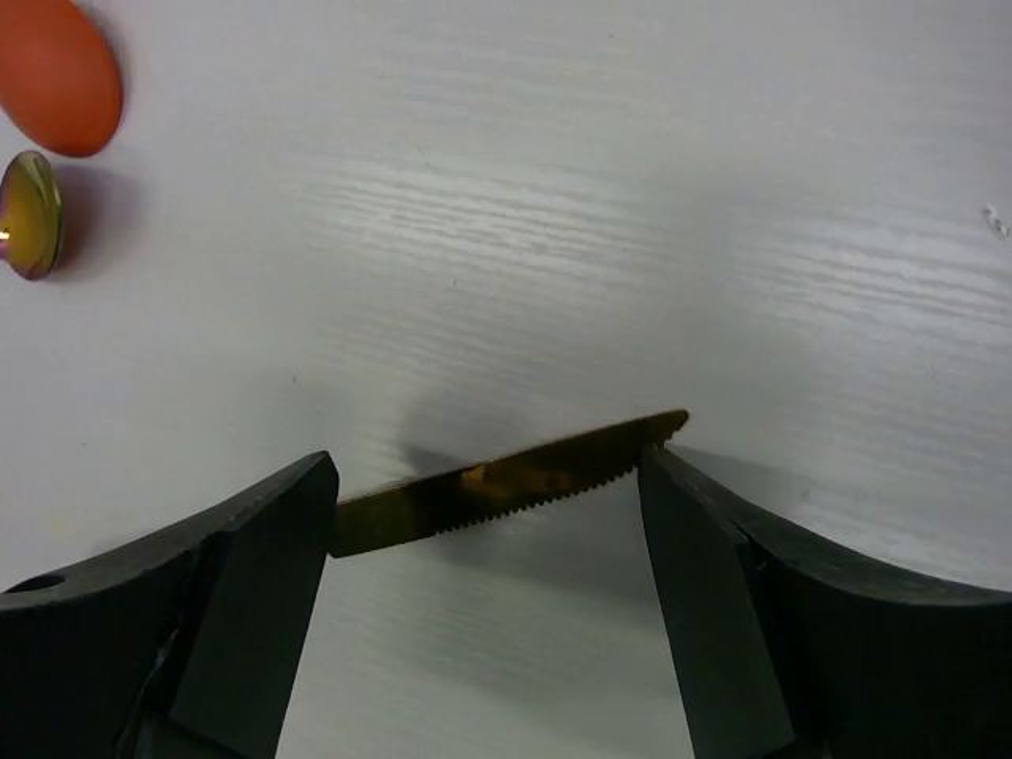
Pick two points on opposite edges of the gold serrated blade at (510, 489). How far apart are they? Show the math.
Real size ≈ 1.5 cm
Opposite edges: (501, 457), (517, 512)
Size in pixels = √((517 - 501)² + (512 - 457)²) = 57 px
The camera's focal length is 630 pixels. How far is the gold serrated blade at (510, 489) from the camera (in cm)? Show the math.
Distance from the camera = focal length × real size / size in pixels = 630 × 1.5 / 57 = 16.6 cm
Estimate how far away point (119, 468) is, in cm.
19.8
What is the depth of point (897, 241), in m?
0.128
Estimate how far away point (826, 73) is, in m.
0.127
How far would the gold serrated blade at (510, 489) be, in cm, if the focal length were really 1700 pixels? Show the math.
Distance from the camera = focal length × real size / size in pixels = 1700 × 1.5 / 57 = 44.7 cm
